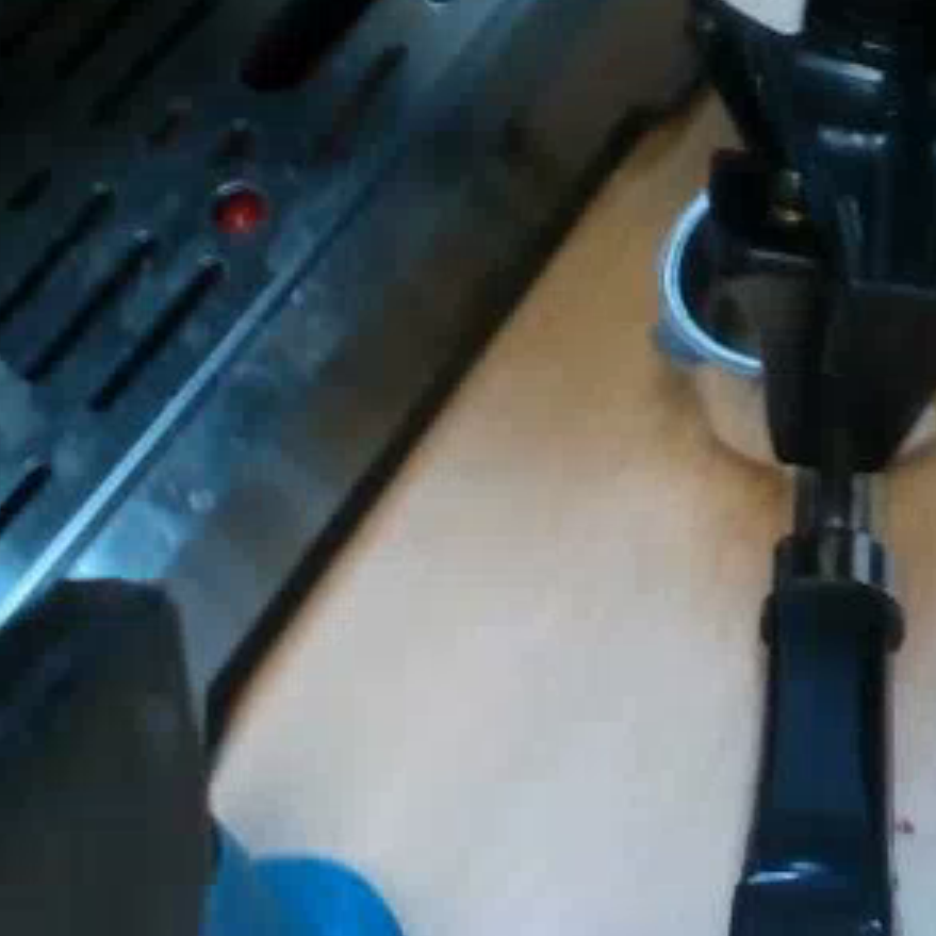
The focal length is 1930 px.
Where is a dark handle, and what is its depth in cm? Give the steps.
Location: (813, 915)
Endpoints: (763, 783), (891, 787)
Size in the image = sqrt((891 - 763)^2 + (787 - 783)^2) = 128 px
True size ≈ 2.1 cm
Depth = focal length * true size / size in the image = 1930 * 2.1 / 128 = 31.7 cm
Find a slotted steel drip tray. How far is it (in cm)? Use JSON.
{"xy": [110, 292], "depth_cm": 36.5}
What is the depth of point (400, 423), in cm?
38.3
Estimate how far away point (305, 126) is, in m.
0.385
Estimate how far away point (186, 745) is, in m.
0.119
